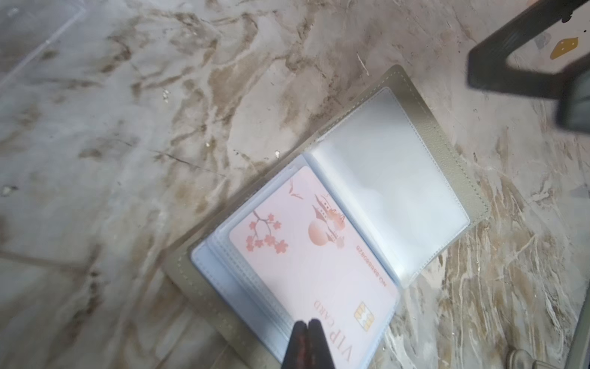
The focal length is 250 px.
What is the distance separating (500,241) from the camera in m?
0.22

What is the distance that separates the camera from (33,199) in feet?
0.30

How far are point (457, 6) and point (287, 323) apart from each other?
39.8 cm

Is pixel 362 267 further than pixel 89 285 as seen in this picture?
Yes

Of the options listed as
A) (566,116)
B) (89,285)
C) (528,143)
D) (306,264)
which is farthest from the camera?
(528,143)

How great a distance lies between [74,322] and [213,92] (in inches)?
4.08

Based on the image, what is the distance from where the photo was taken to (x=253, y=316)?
4.12 inches

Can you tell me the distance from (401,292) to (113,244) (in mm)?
154

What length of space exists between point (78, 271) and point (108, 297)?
1.3cm

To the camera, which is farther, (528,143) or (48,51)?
(528,143)

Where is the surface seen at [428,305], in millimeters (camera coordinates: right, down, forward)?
(90, 76, 163)

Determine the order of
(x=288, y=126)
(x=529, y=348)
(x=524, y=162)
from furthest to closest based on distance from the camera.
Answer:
(x=524, y=162)
(x=529, y=348)
(x=288, y=126)

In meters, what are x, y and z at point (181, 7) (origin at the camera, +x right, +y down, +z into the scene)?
(-0.059, -0.087, 0.137)

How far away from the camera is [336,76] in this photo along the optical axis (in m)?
0.18

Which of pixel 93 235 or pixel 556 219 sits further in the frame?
pixel 556 219

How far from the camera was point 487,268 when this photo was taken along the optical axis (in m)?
0.20

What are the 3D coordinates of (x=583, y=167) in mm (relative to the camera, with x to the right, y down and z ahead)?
(484, -27, 398)

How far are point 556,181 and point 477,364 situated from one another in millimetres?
302

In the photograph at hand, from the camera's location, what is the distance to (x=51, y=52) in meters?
0.11

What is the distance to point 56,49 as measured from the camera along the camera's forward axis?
107mm

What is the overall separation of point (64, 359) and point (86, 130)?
76mm

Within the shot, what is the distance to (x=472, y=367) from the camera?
0.548ft

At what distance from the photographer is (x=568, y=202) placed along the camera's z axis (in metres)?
0.33
